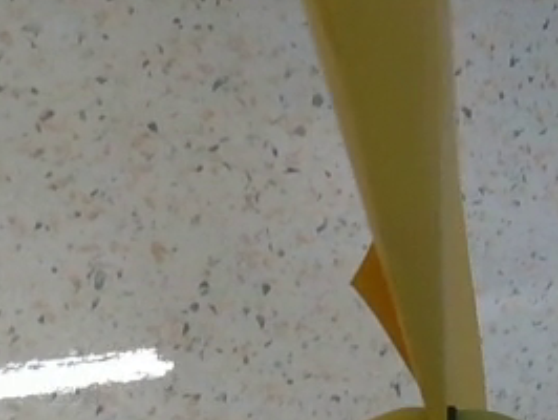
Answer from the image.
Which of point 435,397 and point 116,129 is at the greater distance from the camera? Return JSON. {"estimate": "point 116,129"}
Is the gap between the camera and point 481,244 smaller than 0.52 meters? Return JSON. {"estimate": true}
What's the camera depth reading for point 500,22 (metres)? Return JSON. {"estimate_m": 0.251}
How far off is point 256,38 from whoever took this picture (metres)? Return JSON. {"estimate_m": 0.230}
